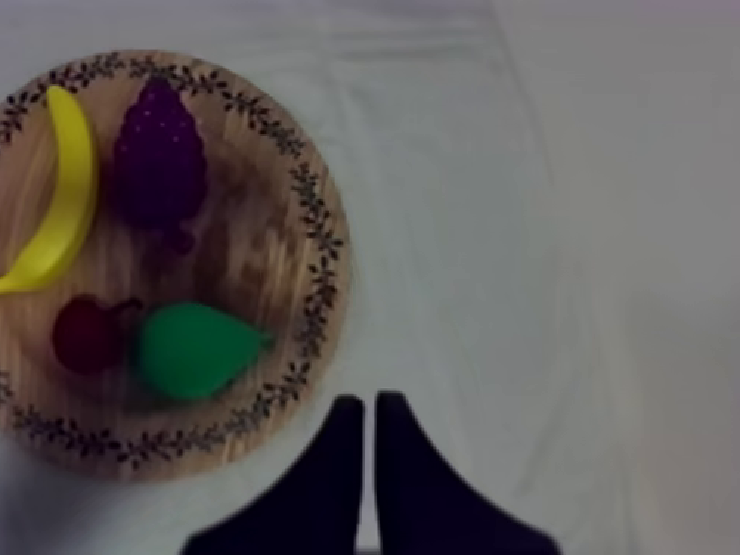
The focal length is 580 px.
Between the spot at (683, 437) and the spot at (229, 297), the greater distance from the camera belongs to the spot at (683, 437).
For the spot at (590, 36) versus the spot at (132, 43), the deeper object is the spot at (590, 36).
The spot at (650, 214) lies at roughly 47.0 cm from the camera.
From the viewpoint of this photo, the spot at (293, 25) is 44.1 cm away.
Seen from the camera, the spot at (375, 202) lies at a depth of 45.6 cm.
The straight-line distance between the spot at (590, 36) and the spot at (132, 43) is 39.5 cm.
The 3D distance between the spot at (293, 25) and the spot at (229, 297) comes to 22.9 cm.
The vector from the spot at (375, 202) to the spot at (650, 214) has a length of 24.7 cm.
